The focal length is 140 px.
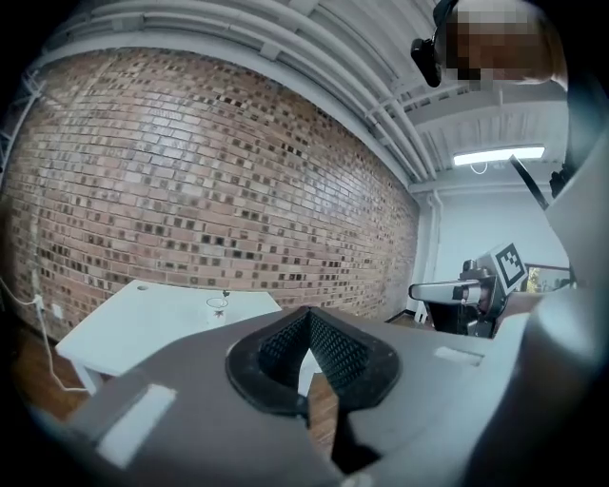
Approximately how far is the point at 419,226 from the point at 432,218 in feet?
1.441

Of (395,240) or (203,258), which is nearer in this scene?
(203,258)

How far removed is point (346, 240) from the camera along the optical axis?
1.307 meters

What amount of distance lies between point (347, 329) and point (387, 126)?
80.65 inches

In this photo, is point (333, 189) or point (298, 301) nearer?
point (298, 301)

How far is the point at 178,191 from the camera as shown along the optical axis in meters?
0.592

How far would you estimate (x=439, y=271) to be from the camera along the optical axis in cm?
207.2

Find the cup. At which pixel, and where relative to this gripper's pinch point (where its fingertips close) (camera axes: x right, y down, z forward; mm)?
(216,304), offset (-339, 183, 343)

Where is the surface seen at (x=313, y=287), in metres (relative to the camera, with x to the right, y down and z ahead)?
(0.059, 0.381, 1.130)

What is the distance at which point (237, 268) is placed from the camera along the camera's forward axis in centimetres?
80.4

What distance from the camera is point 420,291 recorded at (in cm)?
17.3

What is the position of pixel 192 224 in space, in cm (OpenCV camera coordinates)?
(-61.1, -9.1, 65.2)

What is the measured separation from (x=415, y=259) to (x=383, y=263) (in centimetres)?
157.0

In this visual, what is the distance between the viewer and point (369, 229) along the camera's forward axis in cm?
151.7

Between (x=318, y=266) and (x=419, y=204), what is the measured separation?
3029mm

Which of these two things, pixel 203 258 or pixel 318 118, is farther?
pixel 318 118

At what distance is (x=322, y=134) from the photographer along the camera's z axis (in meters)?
1.078

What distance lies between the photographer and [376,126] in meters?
1.227
